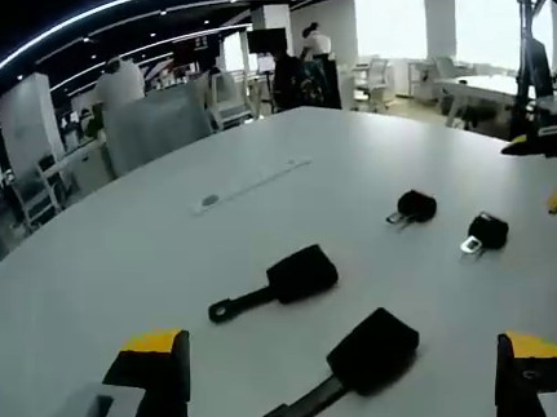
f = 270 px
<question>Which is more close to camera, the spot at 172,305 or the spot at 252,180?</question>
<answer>the spot at 172,305</answer>
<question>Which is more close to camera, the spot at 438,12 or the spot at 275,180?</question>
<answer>the spot at 275,180</answer>
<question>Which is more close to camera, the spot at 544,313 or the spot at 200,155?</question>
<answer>the spot at 544,313</answer>
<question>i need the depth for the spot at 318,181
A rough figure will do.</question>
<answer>approx. 50 cm</answer>
